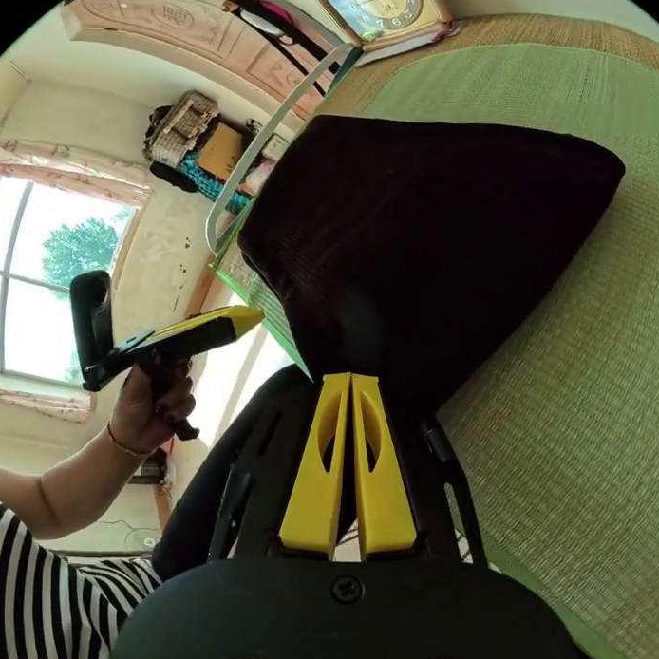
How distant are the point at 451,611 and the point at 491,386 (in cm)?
15.3

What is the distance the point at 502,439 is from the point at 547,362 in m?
0.057

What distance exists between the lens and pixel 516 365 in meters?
0.147

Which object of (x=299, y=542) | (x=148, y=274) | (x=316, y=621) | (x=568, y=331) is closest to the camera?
(x=316, y=621)

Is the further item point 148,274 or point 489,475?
point 148,274

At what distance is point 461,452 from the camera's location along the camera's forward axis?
0.492 ft

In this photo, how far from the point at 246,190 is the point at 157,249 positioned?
1.150 m

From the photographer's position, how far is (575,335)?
122mm

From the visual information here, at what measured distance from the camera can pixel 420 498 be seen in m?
0.060

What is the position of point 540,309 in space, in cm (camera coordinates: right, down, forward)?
(14.0, -2.1, 14.5)

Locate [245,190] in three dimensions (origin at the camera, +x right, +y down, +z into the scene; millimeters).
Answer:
(-657, -1110, 1937)

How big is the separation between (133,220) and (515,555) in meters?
3.050

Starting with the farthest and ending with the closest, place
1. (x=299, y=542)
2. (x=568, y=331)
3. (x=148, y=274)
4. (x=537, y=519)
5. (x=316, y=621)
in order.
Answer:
(x=148, y=274) > (x=568, y=331) > (x=537, y=519) > (x=299, y=542) > (x=316, y=621)

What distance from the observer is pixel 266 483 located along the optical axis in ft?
0.214

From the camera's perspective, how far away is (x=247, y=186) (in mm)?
1891

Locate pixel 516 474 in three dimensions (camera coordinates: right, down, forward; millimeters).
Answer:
(115, 83, 120)

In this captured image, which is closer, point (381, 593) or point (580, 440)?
point (381, 593)

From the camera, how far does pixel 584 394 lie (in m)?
0.108

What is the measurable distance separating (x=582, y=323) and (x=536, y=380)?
0.050 metres

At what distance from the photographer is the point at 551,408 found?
0.396 ft

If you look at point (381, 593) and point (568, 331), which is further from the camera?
point (568, 331)

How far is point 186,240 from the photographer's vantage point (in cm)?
247.0

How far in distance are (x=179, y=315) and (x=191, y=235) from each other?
86.6 cm
